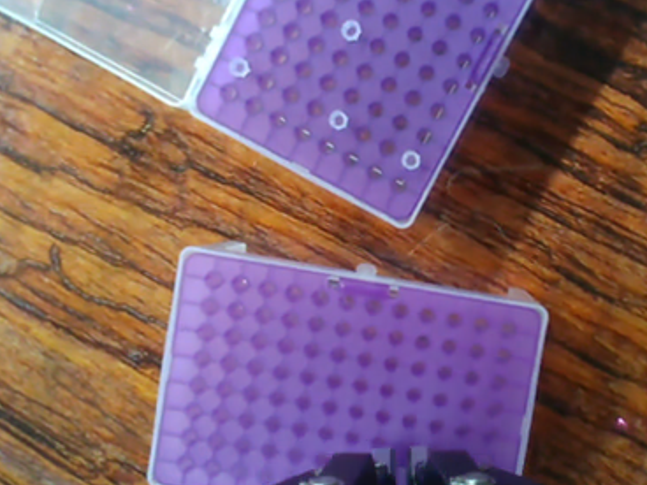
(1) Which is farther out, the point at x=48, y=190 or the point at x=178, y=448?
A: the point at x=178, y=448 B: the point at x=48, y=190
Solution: B: the point at x=48, y=190
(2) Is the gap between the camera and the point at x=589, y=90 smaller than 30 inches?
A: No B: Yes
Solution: B: Yes
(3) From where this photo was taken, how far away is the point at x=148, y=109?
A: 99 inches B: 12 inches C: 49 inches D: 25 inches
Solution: B: 12 inches
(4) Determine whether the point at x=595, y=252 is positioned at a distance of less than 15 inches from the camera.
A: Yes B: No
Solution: A: Yes
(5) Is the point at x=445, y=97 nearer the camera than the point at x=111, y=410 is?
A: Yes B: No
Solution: A: Yes
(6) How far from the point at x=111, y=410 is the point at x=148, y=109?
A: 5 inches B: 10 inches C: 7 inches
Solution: A: 5 inches
